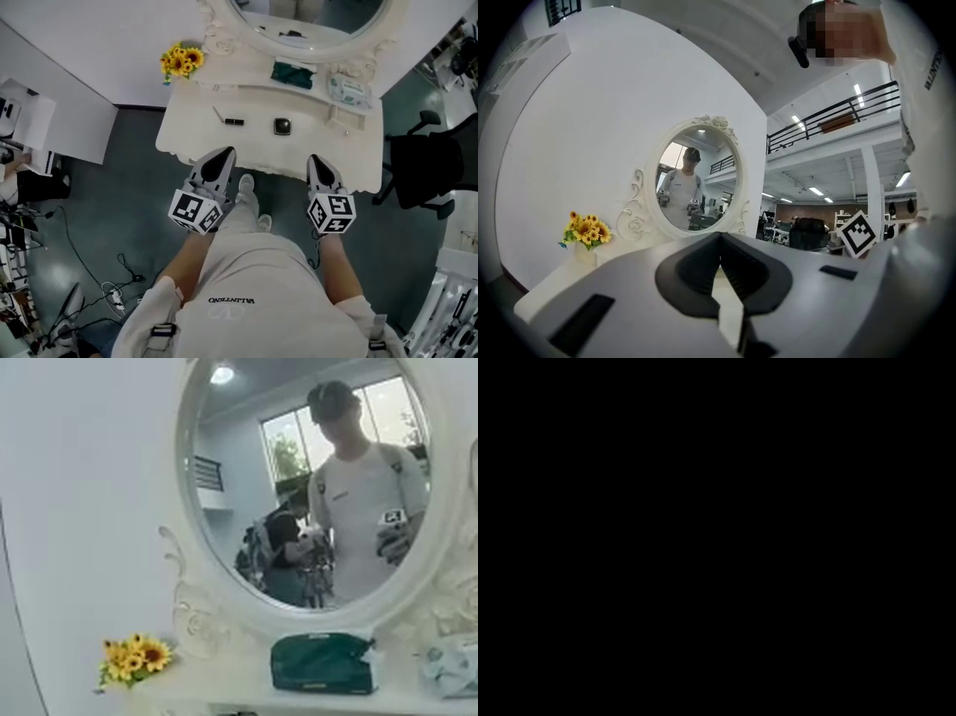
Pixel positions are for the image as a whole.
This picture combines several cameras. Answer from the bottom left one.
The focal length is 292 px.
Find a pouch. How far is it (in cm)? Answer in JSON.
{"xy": [321, 661], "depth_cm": 40.4}
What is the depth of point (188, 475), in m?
0.592
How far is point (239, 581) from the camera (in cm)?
58.1
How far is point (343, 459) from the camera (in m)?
0.462
